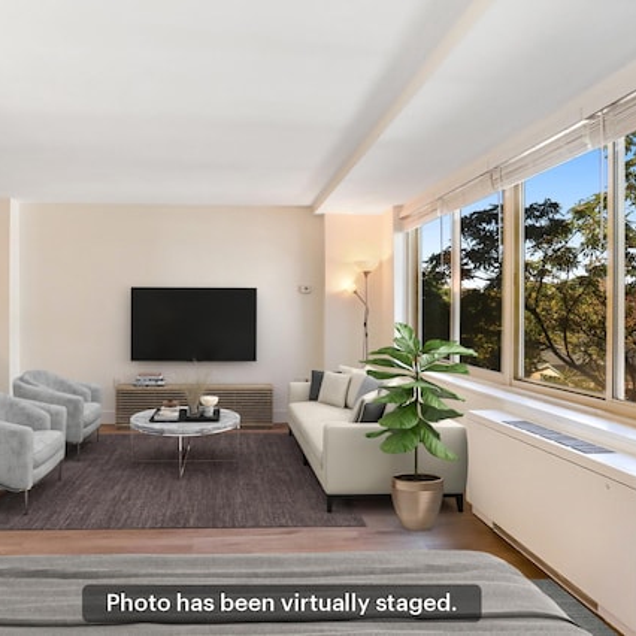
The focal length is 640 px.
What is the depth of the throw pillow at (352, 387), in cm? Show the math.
Endpoints: (345, 366), (350, 408)
True span: about 38.9 cm
Span in the image = sqrt((350 - 345)^2 + (408 - 366)^2) = 42 px
Distance from the camera = focal length * true span / span in the image = 640 * 38.9 / 42 = 592.8 cm
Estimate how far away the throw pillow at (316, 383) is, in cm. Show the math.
Endpoints: (318, 369), (312, 401)
True span: about 32.4 cm
Span in the image = sqrt((318 - 312)^2 + (401 - 369)^2) = 33 px
Distance from the camera = focal length * true span / span in the image = 640 * 32.4 / 33 = 628.4 cm
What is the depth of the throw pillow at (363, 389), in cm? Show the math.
Endpoints: (346, 401), (379, 382)
True span: about 31.9 cm
Span in the image = sqrt((379 - 346)^2 + (401 - 382)^2) = 38 px
Distance from the camera = focal length * true span / span in the image = 640 * 31.9 / 38 = 537.3 cm
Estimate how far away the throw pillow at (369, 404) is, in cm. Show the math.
Endpoints: (372, 390), (372, 423)
True span: about 22.4 cm
Span in the image = 423 - 390 = 33 px
Distance from the camera = focal length * true span / span in the image = 640 * 22.4 / 33 = 434.4 cm
